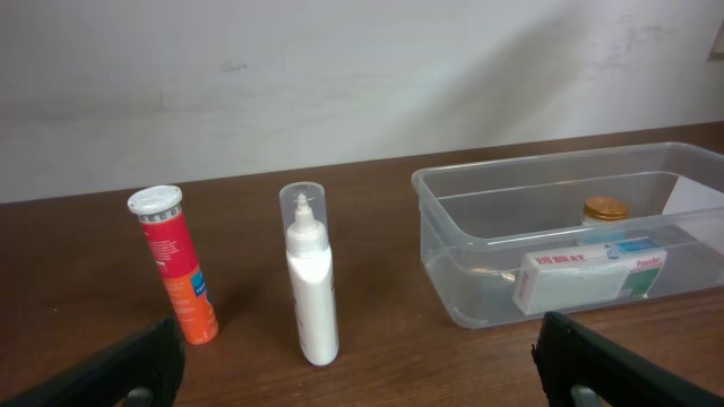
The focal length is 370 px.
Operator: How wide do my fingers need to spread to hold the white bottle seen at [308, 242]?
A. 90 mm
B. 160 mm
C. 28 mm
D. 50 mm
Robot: C. 28 mm
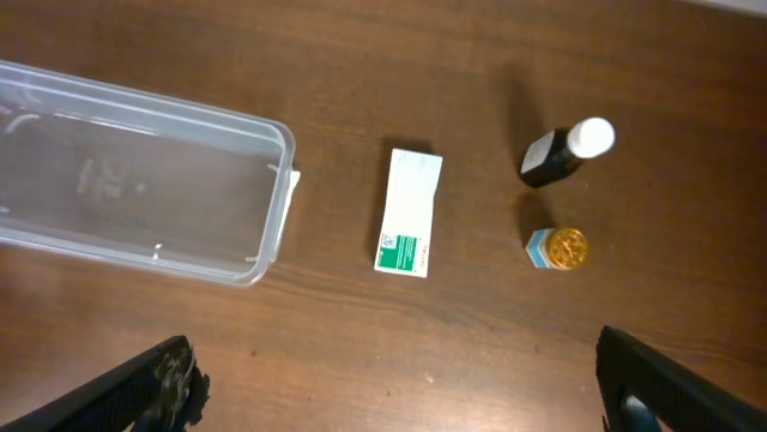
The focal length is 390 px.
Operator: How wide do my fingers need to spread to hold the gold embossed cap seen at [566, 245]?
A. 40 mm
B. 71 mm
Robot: A. 40 mm
